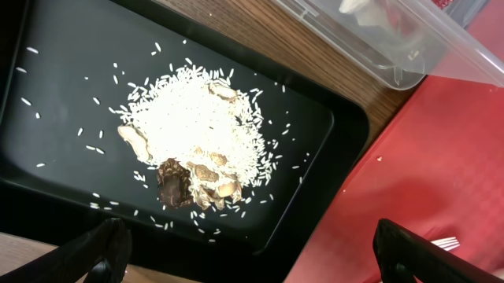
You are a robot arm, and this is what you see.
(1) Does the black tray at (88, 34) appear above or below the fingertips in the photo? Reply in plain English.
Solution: The black tray at (88, 34) appears above the fingertips in the photo.
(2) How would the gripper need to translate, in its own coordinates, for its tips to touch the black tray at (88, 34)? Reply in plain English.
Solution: 11.8 centimetres to the left, 6.2 centimetres up and 12.7 centimetres forward, gripper frame.
